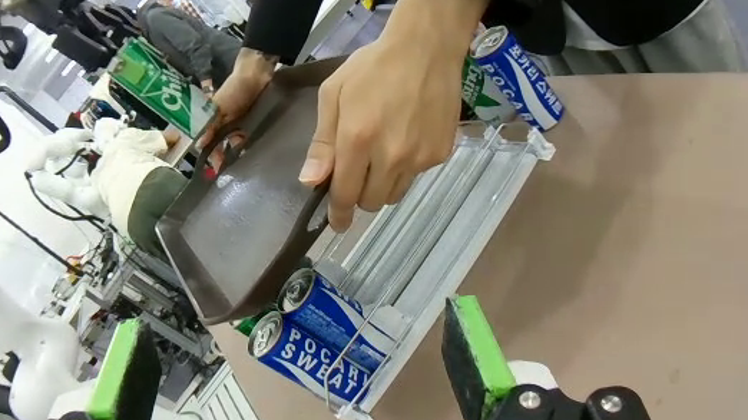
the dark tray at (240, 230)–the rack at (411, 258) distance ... 0.210 m
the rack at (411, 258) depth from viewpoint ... 0.618 m
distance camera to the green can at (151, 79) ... 0.538 m
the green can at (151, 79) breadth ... 0.051 m
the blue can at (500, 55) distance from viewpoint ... 0.536 m
